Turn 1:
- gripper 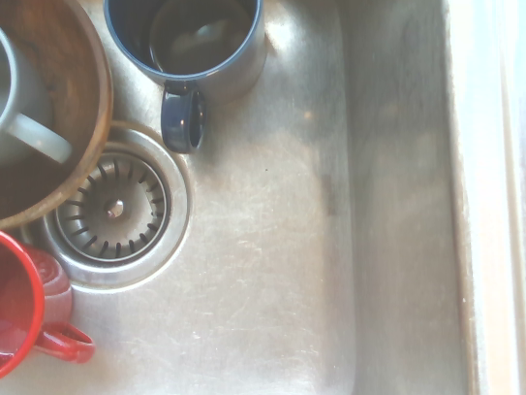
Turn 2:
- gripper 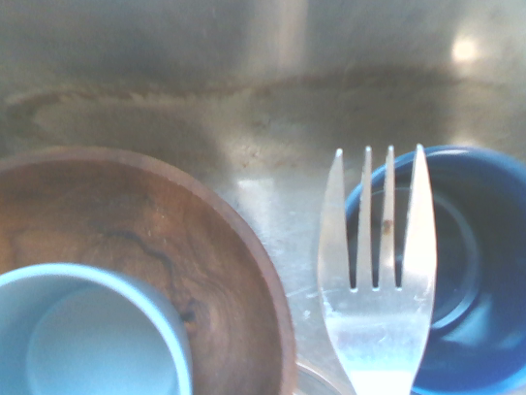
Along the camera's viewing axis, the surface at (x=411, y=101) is 23.4 centimeters out.
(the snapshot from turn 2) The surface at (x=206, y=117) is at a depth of 23.7 centimeters.
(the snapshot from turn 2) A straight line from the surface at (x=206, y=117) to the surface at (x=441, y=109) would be 9.3 centimeters long.
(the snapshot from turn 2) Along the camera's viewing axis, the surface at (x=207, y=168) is 23.6 centimeters out.
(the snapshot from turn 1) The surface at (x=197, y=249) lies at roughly 38.8 centimeters from the camera.
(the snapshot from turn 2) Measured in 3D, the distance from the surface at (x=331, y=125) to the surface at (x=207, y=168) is 5.3 centimeters.
